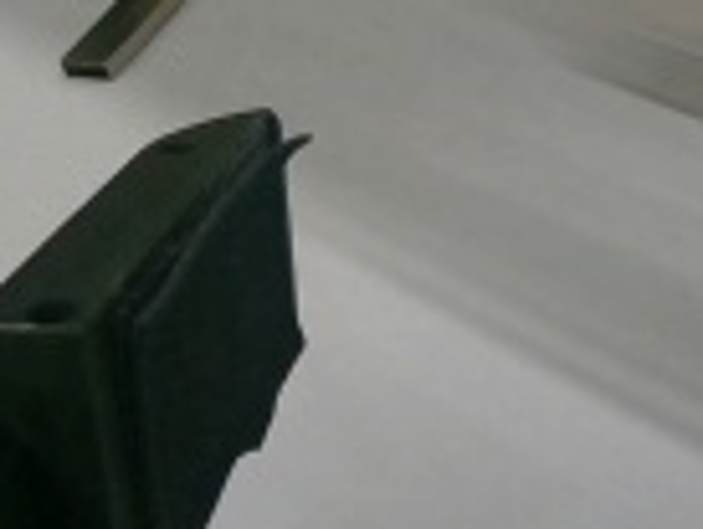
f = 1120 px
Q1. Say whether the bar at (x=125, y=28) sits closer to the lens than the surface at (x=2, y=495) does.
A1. no

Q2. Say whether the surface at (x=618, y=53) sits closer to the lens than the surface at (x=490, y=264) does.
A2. no

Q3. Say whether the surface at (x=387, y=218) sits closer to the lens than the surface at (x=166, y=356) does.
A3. no

